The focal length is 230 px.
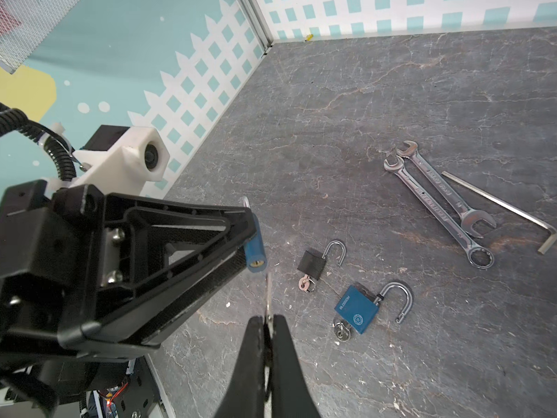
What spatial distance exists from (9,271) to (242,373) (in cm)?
8.8

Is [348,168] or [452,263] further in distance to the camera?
[348,168]

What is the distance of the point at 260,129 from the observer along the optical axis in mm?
518

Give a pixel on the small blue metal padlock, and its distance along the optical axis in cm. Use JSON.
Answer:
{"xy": [253, 249], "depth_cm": 12.6}

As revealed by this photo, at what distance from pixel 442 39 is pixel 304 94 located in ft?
0.81

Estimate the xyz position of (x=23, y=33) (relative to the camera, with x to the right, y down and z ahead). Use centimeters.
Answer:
(-35.6, -22.9, 30.1)

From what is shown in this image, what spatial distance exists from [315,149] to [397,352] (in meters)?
0.30

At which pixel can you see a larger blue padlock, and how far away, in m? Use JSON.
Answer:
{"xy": [359, 312], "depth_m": 0.276}

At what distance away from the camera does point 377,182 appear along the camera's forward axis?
0.34 m

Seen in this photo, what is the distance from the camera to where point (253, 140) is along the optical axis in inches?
20.21

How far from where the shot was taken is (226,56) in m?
0.65

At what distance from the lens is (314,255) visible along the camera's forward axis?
344 millimetres

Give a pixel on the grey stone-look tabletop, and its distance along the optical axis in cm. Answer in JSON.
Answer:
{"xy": [410, 361], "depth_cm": 25.1}

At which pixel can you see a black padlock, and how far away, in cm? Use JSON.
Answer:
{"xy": [312, 264], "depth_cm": 32.6}

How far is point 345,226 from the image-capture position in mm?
340

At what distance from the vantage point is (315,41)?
562mm

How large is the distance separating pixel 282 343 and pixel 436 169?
0.33 meters

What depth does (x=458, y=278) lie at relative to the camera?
0.26m

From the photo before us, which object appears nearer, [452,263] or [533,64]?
[452,263]

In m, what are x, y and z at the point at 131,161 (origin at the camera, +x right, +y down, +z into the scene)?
(-0.105, -0.032, 0.161)

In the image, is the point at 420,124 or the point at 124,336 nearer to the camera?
the point at 124,336
